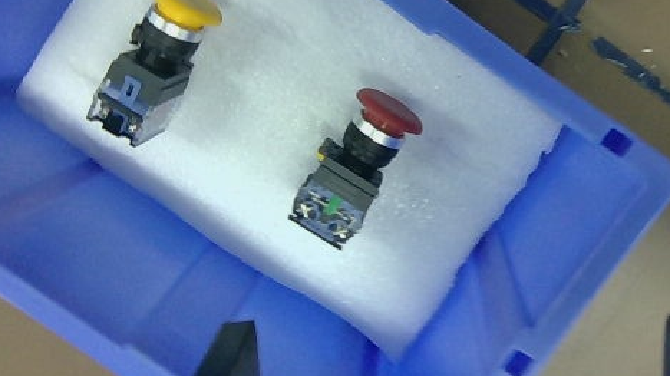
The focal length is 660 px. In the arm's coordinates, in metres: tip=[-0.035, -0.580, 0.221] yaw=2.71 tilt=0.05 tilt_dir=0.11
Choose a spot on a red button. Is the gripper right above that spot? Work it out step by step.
Red button: pixel (386, 112)
Going straight down, the gripper lands at: (442, 155)
Gap right in the image ≈ -0.029 m
Gap up in the image ≈ 0.026 m
Image right, in the arm's axes = (cos(yaw), sin(yaw)) = (cos(2.71), sin(2.71)) = (-0.908, 0.418)
Image up, in the arm's axes = (-sin(yaw), cos(yaw)) = (-0.418, -0.908)
Move = gap right · image right + gap up · image up = -0.029 · (-0.908, 0.418) + 0.026 · (-0.418, -0.908) = (0.015, -0.036) m
Target = tip + move = (-0.035, -0.580) + (0.015, -0.036) = (-0.020, -0.616) m
Distance to move = √(0.015² + (-0.036)²) = 0.039 m
Lined up (within 0.02 m)? 0.039 ≥ 0.02, so no
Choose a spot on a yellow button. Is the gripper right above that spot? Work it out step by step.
Yellow button: pixel (185, 7)
Going straight down, the gripper lands at: (442, 155)
Gap right in the image ≈ -0.124 m
Gap up in the image ≈ 0.080 m
Image right, in the arm's axes = (cos(yaw), sin(yaw)) = (cos(2.71), sin(2.71)) = (-0.908, 0.418)
Image up, in the arm's axes = (-sin(yaw), cos(yaw)) = (-0.418, -0.908)
Move = gap right · image right + gap up · image up = -0.124 · (-0.908, 0.418) + 0.080 · (-0.418, -0.908) = (0.079, -0.124) m
Target = tip + move = (-0.035, -0.580) + (0.079, -0.124) = (0.044, -0.704) m
Distance to move = √(0.079² + (-0.124)²) = 0.147 m
Lined up (within 0.02 m)? 0.147 ≥ 0.02, so no
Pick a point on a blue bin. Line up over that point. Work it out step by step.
Blue bin: pixel (45, 227)
Going straight down, the gripper lands at: (442, 155)
Gap right in the image ≈ -0.185 m
Gap up in the image ≈ -0.020 m
Image right, in the arm's axes = (cos(yaw), sin(yaw)) = (cos(2.71), sin(2.71)) = (-0.908, 0.418)
Image up, in the arm's axes = (-sin(yaw), cos(yaw)) = (-0.418, -0.908)
Move = gap right · image right + gap up · image up = -0.185 · (-0.908, 0.418) + (-0.020) · (-0.418, -0.908) = (0.176, -0.059) m
Target = tip + move = (-0.035, -0.580) + (0.176, -0.059) = (0.141, -0.639) m
Distance to move = √(0.176² + (-0.059)²) = 0.186 m
Lined up to begin with (within 0.02 m)? 0.186 ≥ 0.02, so no
